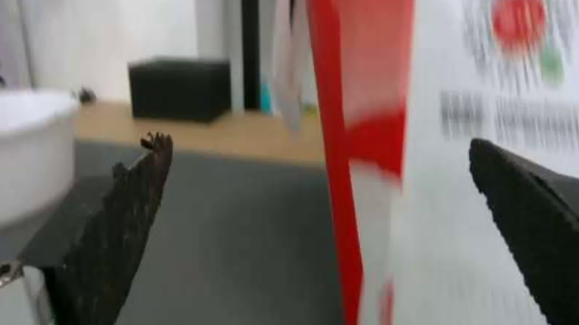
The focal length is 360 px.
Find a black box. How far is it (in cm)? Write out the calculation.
Location: (170, 88)
Endpoints: (129, 87), (230, 92)
Span in pixels = sqrt((230 - 129)^2 + (92 - 87)^2) = 101 px
Actual span: about 22.8 cm
Distance = focal length * actual span / span in pixels = 360 * 22.8 / 101 = 81.3 cm
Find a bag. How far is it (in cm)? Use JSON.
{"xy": [477, 9], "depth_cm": 16.9}
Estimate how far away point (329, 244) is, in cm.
41.1
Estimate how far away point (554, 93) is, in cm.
16.2
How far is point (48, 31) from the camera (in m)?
0.993
